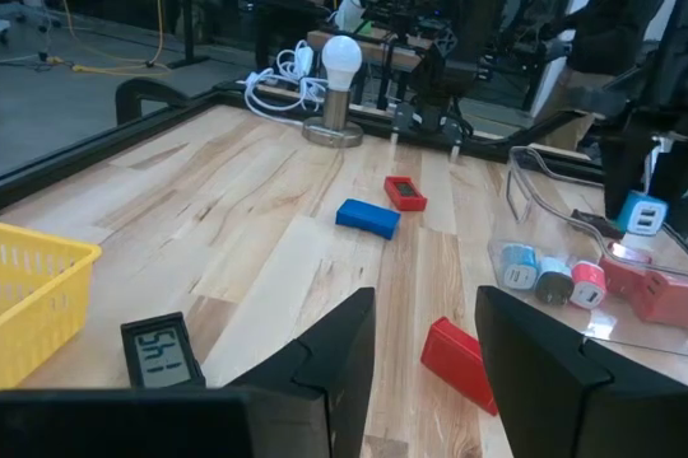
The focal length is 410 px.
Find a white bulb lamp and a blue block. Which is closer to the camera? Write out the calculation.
White bulb lamp: at (330, 131), depth ≈ 65.2 cm
Blue block: at (361, 215), depth ≈ 43.3 cm
Comparison: 43.3 < 65.2
Answer: blue block
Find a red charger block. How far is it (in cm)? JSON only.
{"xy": [673, 300], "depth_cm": 34.3}
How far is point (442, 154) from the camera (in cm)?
71.0
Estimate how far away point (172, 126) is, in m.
0.586
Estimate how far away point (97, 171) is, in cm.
43.4
